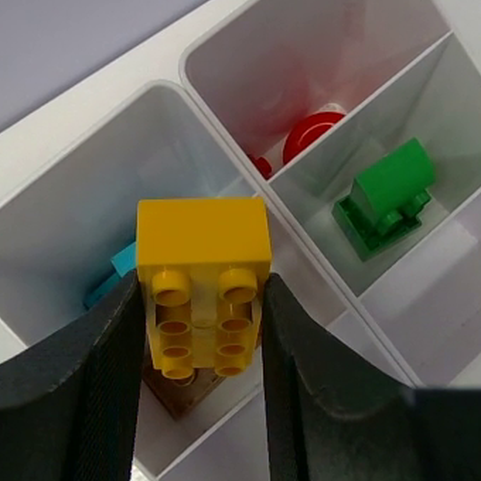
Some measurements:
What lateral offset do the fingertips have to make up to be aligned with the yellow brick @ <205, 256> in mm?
right by 1 mm
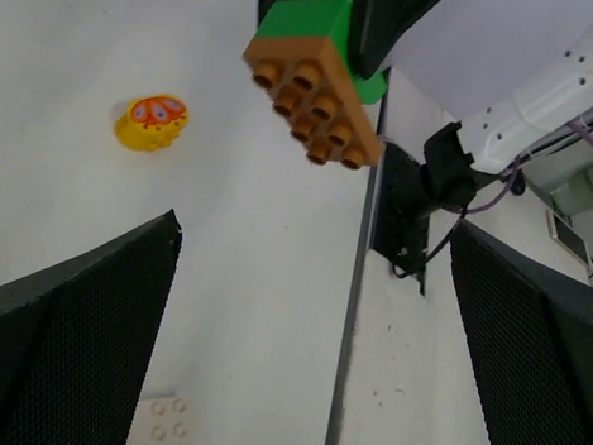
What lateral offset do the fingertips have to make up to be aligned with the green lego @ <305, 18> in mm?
left by 4 mm
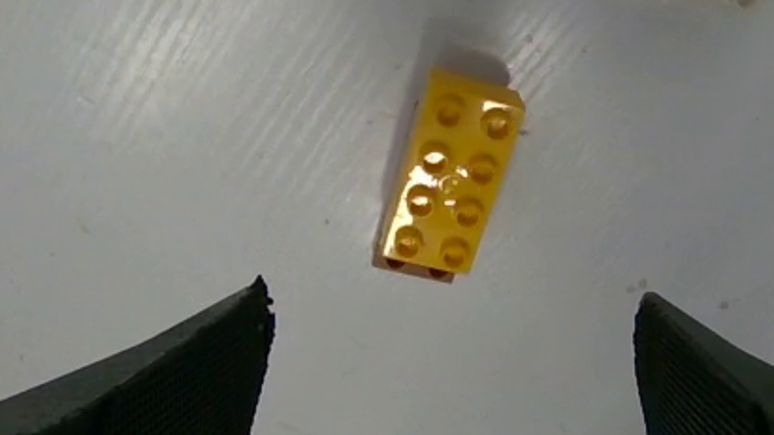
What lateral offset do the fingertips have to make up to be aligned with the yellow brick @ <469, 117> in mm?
right by 2 mm
